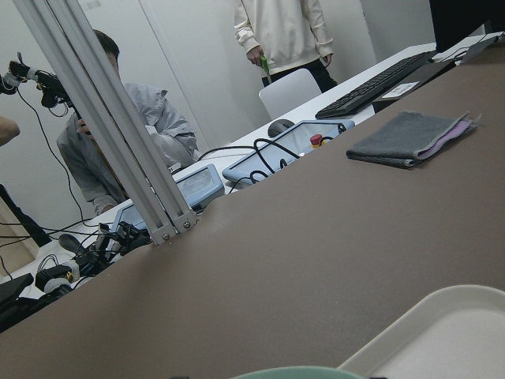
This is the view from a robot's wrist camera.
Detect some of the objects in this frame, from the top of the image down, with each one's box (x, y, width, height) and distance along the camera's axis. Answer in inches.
- aluminum profile post: [14, 0, 182, 244], 16.7 in
- black keyboard: [315, 51, 121, 68], 40.5 in
- white chair: [259, 69, 63, 51], 75.2 in
- gray folded cloth: [346, 111, 129, 56], 18.8 in
- black computer mouse: [267, 118, 27, 19], 45.1 in
- white plastic tray: [339, 285, 166, 94], 9.1 in

